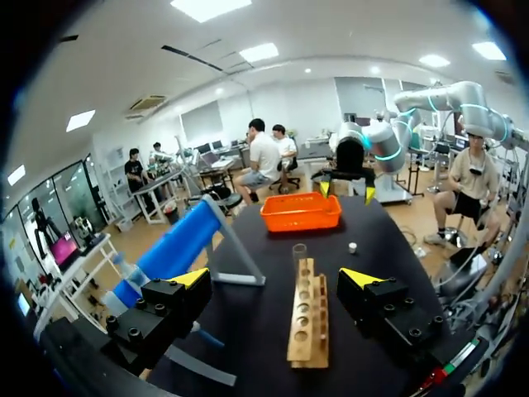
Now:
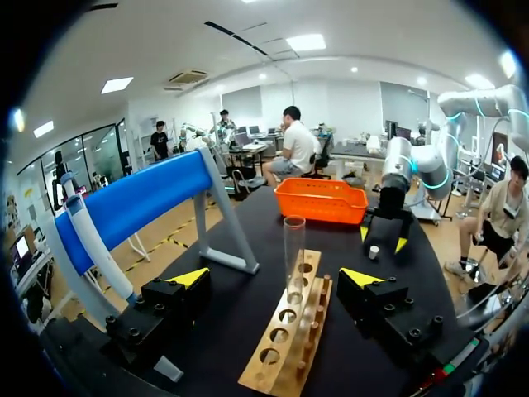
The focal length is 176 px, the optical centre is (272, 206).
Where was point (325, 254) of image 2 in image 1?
[314, 257]
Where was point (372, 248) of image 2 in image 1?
[350, 245]
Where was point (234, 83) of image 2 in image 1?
[192, 102]
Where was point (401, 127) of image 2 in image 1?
[360, 117]
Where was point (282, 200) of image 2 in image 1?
[268, 219]
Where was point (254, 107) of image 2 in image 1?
[213, 122]
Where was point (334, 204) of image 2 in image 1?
[312, 215]
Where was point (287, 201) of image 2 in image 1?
[272, 219]
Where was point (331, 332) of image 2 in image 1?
[335, 313]
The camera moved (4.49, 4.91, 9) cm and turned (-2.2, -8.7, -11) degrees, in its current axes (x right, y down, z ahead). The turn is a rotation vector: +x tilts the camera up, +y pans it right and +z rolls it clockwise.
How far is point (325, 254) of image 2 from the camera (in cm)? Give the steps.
Match in image 1: (314, 257)
Lens distortion: small
Without the rotation = (314, 257) rotated by (2.2, 8.7, 11) degrees = (332, 262)
Disparity in y = 262 - 254 = 8 px, too small to triangulate
Depth ≈ 40.3 cm
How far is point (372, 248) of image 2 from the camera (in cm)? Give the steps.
Match in image 1: (350, 245)
Lens distortion: too large to triangulate
Depth ≈ 36.1 cm
